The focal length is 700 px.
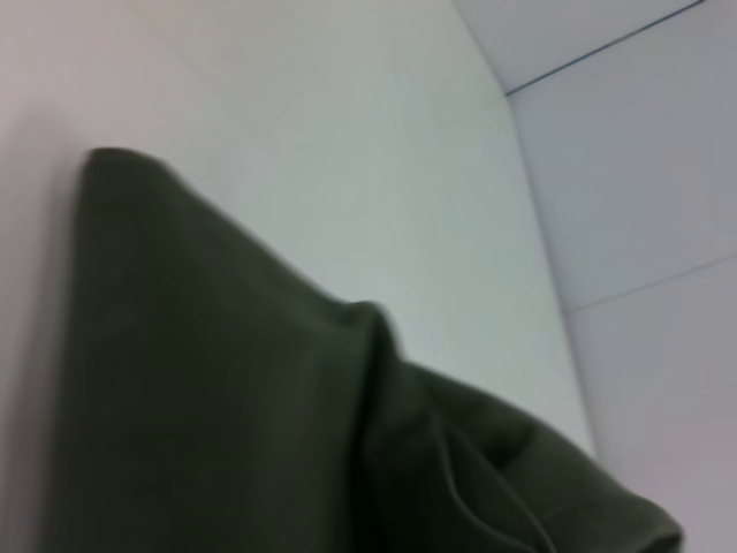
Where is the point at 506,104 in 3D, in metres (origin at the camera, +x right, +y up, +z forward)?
(0.219, 0.267, 1.062)

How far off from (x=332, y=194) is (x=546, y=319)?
1.543 feet

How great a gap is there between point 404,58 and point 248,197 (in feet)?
1.217

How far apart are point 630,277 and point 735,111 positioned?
0.250 metres

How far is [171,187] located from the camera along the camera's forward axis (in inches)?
8.22

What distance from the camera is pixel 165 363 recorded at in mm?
177

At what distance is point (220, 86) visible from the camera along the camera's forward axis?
314 mm

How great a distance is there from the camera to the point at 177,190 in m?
0.211

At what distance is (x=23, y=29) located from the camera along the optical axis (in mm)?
217

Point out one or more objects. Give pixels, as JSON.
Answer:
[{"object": "shirt", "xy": [230, 403]}]

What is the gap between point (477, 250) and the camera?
2.033 ft

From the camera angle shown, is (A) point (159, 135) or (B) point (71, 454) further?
(A) point (159, 135)

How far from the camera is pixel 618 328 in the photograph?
2.758 feet

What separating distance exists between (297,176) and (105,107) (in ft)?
0.409

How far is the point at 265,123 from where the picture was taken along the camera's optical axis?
0.340 m

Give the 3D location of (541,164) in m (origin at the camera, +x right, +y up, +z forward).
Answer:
(0.258, 0.167, 1.005)

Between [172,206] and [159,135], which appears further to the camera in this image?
[159,135]

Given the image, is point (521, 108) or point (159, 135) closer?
point (159, 135)
